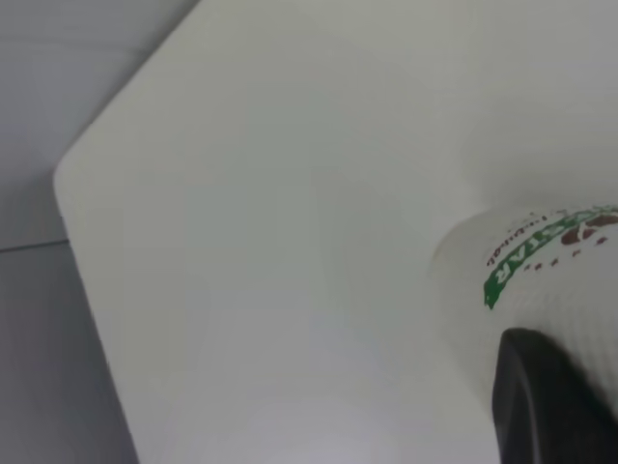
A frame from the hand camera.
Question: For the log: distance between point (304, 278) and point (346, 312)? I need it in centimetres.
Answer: 4.0

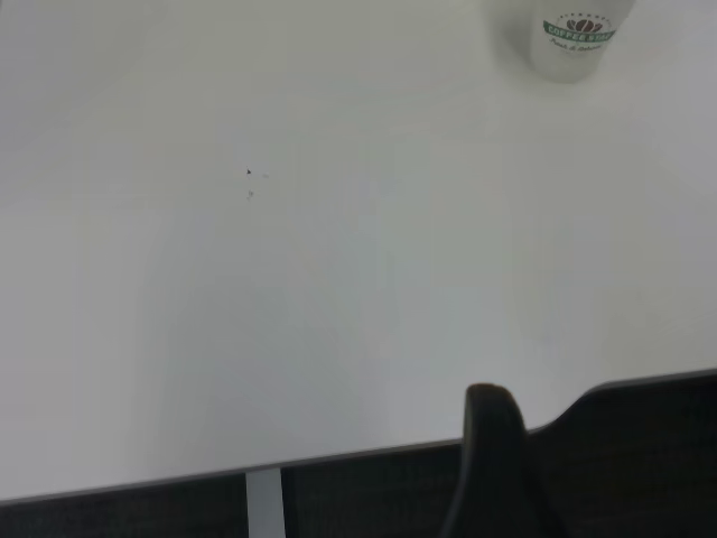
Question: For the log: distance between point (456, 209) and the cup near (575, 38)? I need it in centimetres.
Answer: 16.2

